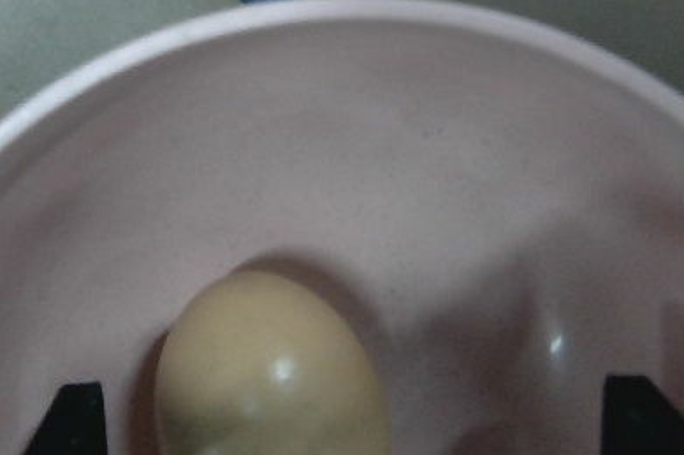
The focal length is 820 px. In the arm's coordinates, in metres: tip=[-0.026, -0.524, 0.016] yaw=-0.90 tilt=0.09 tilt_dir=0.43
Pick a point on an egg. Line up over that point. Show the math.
Egg: at (271, 404)
Spot straight below the gripper: (347, 402)
Offset right in the picture ~ -0.015 m
Offset up in the picture ~ 0.007 m
Picture right, in the arm's axes = (cos(yaw), sin(yaw)) = (cos(-0.90), sin(-0.90)) = (0.622, -0.783)
Picture up, in the arm's axes = (-sin(yaw), cos(yaw)) = (0.783, 0.622)
Move = offset right * picture right + offset up * picture up = -0.015 * (0.622, -0.783) + 0.007 * (0.783, 0.622) = (-0.004, 0.016) m
Goal = tip + move = (-0.026, -0.524) + (-0.004, 0.016) = (-0.030, -0.508) m
Distance to move = sqrt((-0.004)**2 + 0.016**2) = 0.016 m
Lined up before the move (within 0.02 m)? 0.016 < 0.02, so yes
